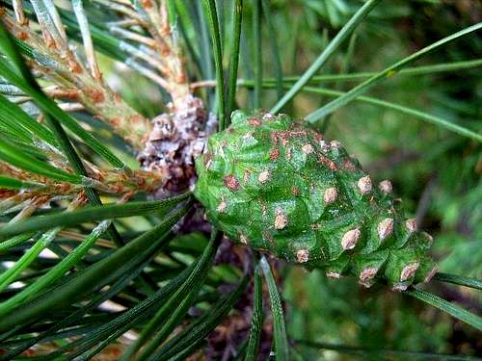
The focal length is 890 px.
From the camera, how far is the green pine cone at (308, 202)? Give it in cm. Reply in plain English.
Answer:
From where the picture was taken, the green pine cone at (308, 202) is about 14.8 centimetres away.
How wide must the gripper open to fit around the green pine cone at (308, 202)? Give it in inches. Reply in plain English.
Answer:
The real-world width of the green pine cone at (308, 202) is close to 0.8 inches.
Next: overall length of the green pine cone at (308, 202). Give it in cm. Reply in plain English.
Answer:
Judging from the image, the green pine cone at (308, 202) is about 4.3 centimetres long.
